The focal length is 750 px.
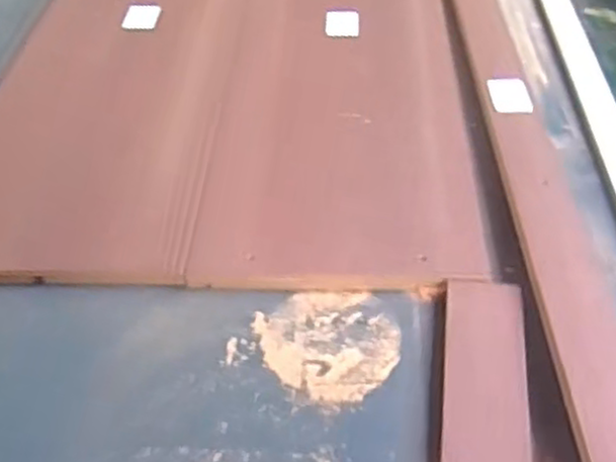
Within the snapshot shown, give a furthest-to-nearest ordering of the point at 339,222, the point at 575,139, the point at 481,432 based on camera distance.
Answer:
the point at 575,139 → the point at 339,222 → the point at 481,432

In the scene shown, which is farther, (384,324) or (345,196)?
(345,196)

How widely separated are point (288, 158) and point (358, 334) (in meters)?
0.231

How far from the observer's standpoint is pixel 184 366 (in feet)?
2.095

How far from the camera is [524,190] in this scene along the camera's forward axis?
720mm

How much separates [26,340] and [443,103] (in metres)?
0.513

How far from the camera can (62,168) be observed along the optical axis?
80.8 centimetres

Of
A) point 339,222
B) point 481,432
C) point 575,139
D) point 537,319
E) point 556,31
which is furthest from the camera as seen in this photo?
point 556,31

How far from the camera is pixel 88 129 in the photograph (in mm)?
850

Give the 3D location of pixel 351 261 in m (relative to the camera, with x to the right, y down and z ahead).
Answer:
(0.041, 0.029, 0.699)

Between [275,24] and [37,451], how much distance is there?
2.150ft

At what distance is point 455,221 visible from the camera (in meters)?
0.717

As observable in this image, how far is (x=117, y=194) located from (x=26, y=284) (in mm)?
130

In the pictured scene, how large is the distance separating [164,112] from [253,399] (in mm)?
406

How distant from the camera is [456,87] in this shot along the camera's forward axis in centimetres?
89.1

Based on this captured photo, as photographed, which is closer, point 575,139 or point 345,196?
point 345,196

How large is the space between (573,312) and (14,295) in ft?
1.650

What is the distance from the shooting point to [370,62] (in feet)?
3.093

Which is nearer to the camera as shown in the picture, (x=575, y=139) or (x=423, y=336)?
(x=423, y=336)

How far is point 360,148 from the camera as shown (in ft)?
2.640

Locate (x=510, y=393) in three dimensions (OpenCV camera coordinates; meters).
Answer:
(0.158, 0.127, 0.579)

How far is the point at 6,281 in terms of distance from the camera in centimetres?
71.9

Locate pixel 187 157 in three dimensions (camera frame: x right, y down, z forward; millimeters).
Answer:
(-129, -79, 809)
